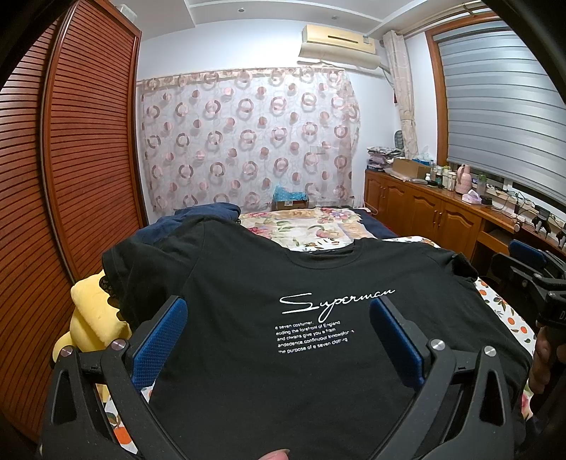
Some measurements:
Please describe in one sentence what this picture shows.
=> A black T-shirt with white lettering is spread out on a bed in a bedroom with louvred wooden doors, a patterned curtain and a long wooden cabinet, with black gripper parts with blue pads in the foreground.
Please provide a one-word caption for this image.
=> Bedroom
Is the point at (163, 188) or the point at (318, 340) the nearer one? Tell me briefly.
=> The point at (318, 340), it seems.
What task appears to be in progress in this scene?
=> Handling or folding clothing
